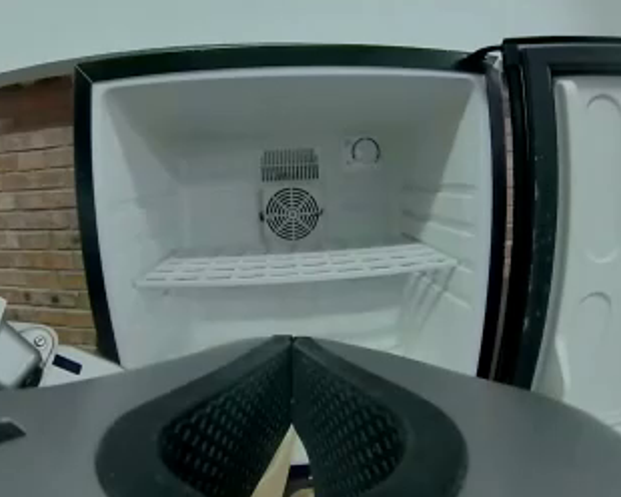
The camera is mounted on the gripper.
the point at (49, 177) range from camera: 68.4 cm
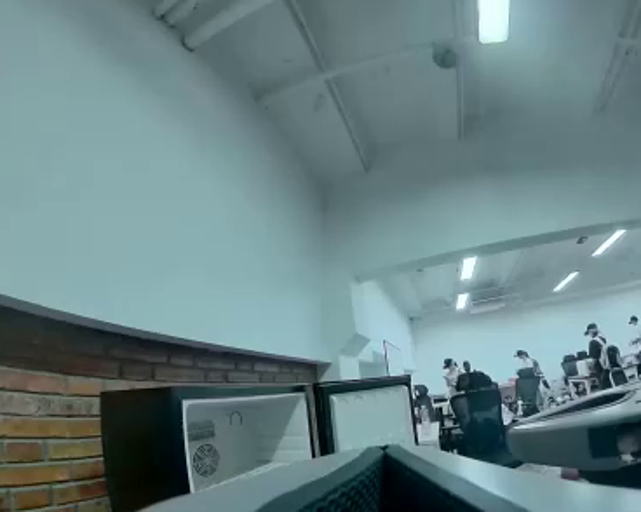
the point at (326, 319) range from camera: 207.4 cm
